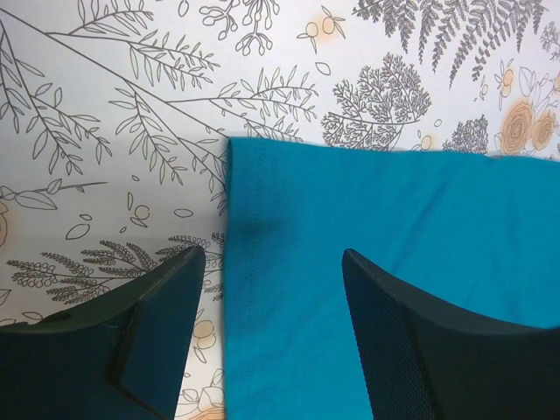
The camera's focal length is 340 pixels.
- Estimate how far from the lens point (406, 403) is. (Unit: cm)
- 7.7 centimeters.
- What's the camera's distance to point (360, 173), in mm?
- 182 millimeters.
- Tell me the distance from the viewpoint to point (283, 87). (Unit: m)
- 0.148 meters.
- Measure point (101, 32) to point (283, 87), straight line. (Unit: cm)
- 7.2 centimeters.
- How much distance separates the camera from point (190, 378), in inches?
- 6.8 inches.
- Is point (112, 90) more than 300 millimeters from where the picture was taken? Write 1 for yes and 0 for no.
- 0
